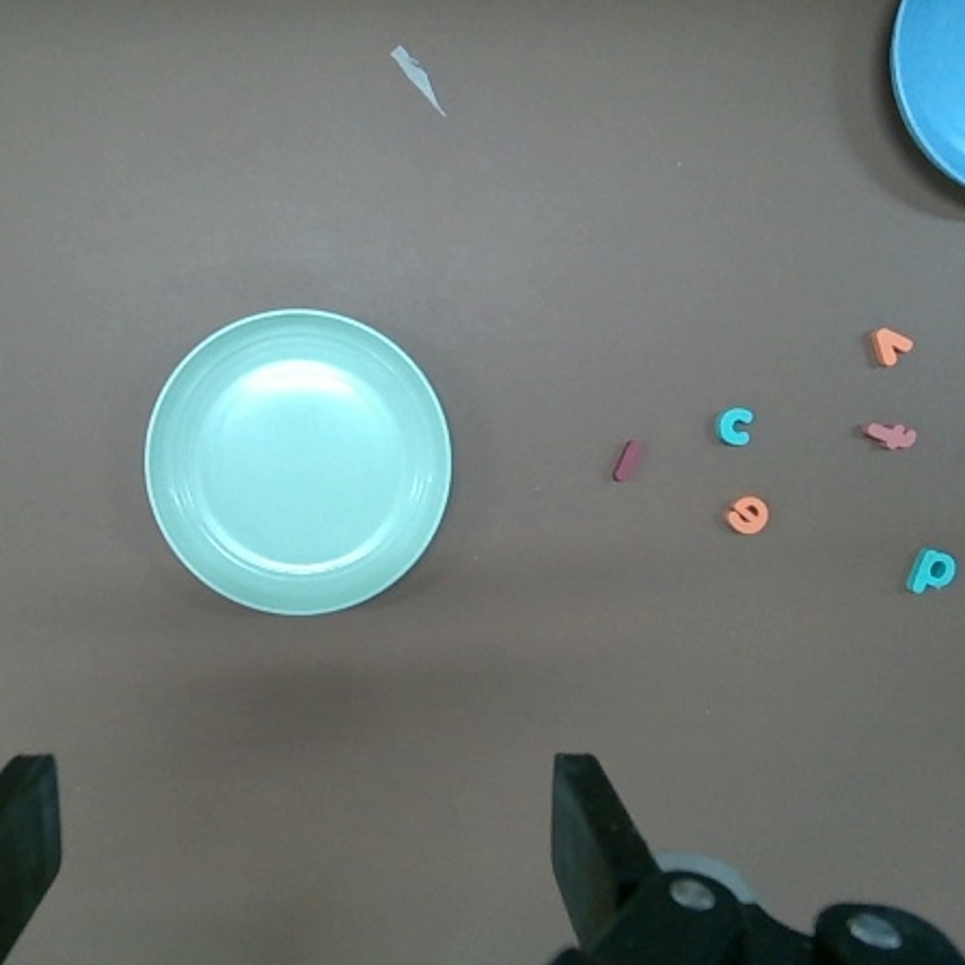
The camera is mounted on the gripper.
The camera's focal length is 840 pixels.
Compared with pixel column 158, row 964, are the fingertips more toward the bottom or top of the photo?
Top
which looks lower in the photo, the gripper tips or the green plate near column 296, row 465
The gripper tips
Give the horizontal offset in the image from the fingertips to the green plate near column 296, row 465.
1.3 in left
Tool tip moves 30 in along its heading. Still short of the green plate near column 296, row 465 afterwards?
No
